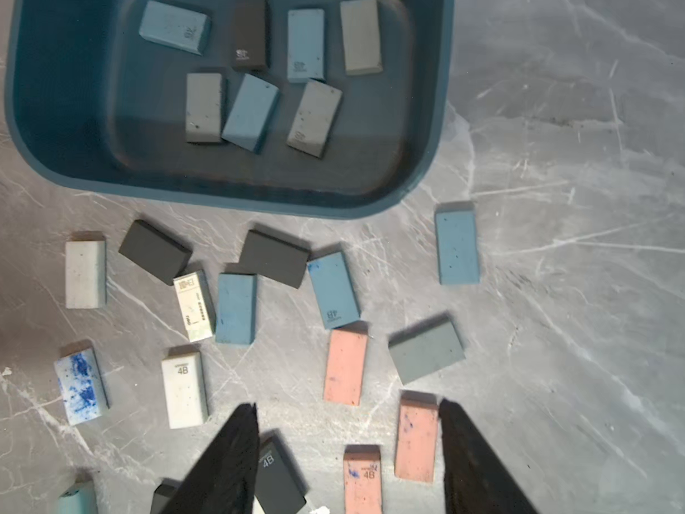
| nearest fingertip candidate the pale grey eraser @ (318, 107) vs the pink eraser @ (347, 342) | The pink eraser |
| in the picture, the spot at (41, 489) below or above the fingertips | Below |
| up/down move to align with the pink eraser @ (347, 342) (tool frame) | 10 cm down |
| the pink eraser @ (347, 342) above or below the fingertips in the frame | Above |
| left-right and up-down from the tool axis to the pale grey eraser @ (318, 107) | 2 cm to the left; 3 cm up |
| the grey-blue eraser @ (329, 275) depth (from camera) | 25 cm |
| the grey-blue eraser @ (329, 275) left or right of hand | Left |
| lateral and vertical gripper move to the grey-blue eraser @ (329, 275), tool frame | 2 cm to the left; 6 cm down |
